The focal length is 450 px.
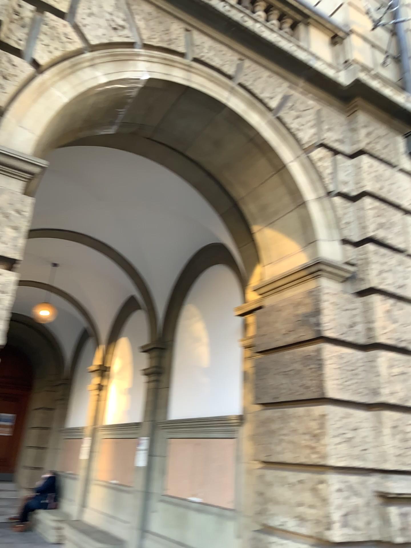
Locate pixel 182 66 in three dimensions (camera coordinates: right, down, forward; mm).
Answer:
(-200, -1778, 3992)

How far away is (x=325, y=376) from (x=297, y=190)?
5.91ft

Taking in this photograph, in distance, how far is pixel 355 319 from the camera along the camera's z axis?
13.5 ft

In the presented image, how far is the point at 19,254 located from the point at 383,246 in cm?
326

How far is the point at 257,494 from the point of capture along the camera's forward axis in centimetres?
415

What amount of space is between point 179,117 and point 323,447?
321 cm

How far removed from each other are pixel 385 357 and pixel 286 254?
135 cm

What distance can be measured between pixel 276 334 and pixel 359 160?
1.96 meters

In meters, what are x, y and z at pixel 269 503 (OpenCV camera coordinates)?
(0.57, 2.05, 3.96)

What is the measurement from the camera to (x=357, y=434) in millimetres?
3672

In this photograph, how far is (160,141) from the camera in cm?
473

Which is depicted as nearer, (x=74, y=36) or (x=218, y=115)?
(x=74, y=36)

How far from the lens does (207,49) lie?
420 cm

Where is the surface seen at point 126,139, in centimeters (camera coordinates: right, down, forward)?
(-77, -128, 448)

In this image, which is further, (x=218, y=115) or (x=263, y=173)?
(x=263, y=173)

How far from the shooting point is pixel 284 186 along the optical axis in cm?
456

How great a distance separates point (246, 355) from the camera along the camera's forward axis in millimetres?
4797

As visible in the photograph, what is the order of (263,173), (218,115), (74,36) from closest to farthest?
(74,36) < (218,115) < (263,173)

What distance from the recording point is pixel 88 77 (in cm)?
343

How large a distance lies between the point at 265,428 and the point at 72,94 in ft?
10.8

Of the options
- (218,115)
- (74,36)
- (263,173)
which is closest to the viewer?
(74,36)

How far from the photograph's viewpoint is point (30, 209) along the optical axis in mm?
2850

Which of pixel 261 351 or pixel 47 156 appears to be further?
pixel 261 351
